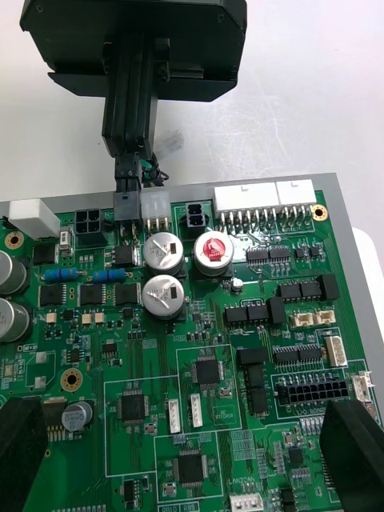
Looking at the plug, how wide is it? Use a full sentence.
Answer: A grasp on the plug requires a jaw opening of about 12 millimetres.
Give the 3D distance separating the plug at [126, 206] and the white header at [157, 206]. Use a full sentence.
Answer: As the crow flies, the plug to the white header is 15 millimetres.
